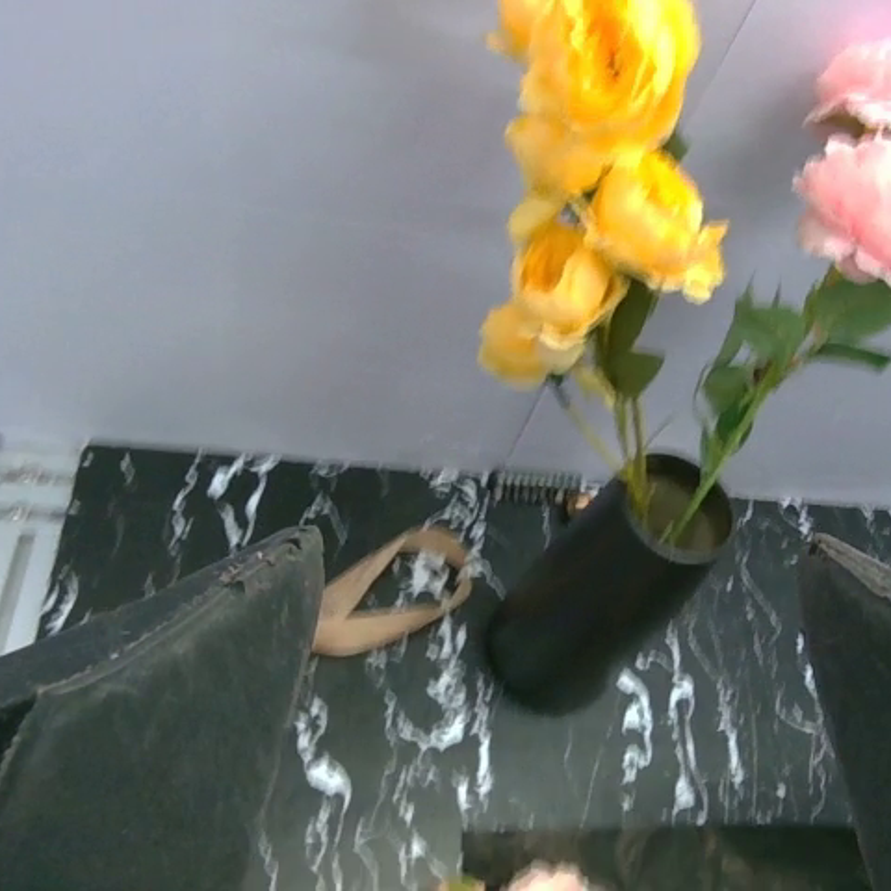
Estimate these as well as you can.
From the point of view of a person staring straight into this camera, is the vase toward their right or left? Return JSON. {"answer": "left"}
Would the vase appear on the left or right if this photo were shown unmirrored? Return JSON. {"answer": "right"}
